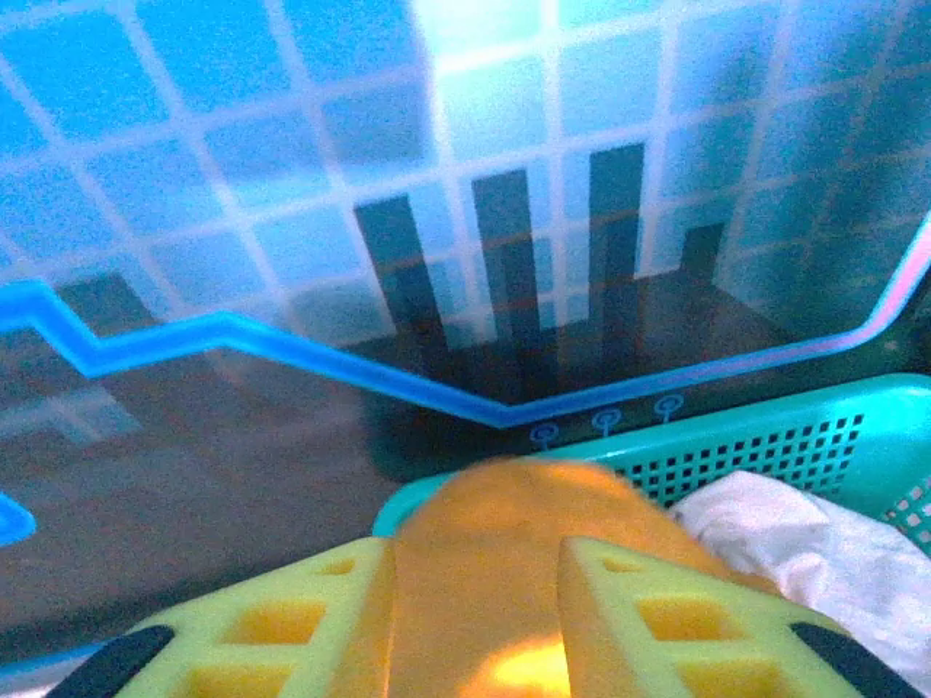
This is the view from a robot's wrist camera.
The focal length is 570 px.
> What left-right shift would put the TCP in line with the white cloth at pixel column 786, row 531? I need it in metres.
Approximately 0.186 meters to the right.
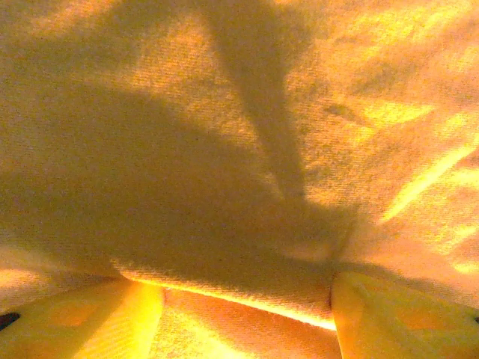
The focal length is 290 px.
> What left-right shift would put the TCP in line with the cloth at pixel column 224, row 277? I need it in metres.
Approximately 0.005 meters to the left.
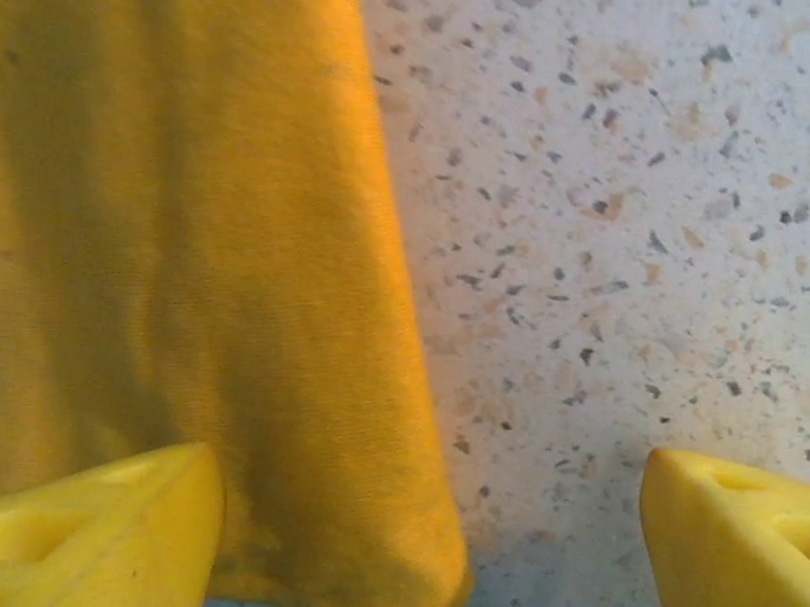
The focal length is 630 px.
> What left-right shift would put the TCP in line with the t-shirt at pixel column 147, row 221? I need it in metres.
Approximately 0.048 meters to the left.
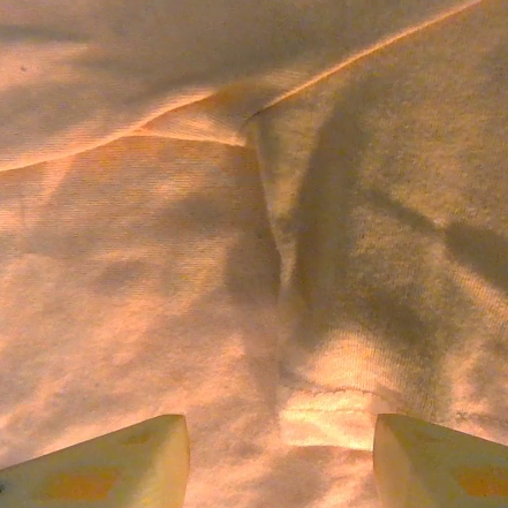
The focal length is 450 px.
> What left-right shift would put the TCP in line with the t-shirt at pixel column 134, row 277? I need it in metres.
Approximately 0.041 meters to the left.
